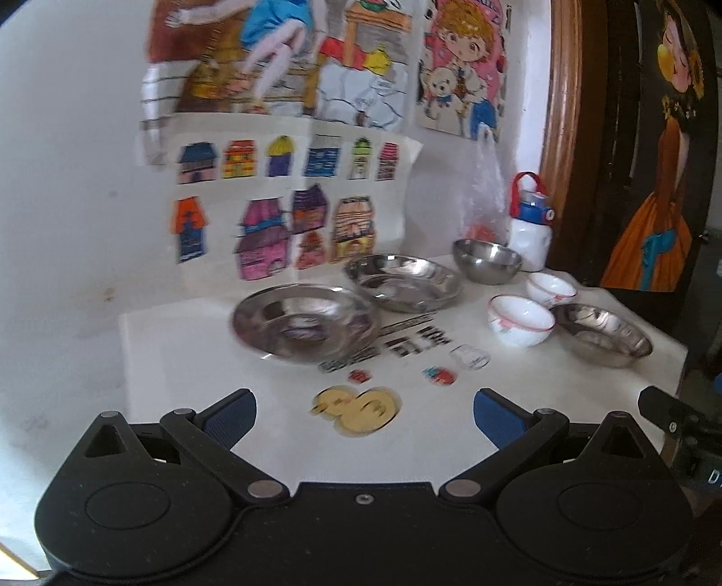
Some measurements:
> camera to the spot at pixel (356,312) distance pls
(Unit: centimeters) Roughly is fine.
39 centimeters
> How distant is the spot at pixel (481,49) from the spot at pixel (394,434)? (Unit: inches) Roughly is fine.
27 inches
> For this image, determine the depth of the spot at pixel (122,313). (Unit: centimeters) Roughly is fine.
35 centimeters
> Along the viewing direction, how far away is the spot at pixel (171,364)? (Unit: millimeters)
291 millimeters
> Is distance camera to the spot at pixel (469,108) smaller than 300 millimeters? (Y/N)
N
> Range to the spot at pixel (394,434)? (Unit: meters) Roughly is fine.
0.26 meters
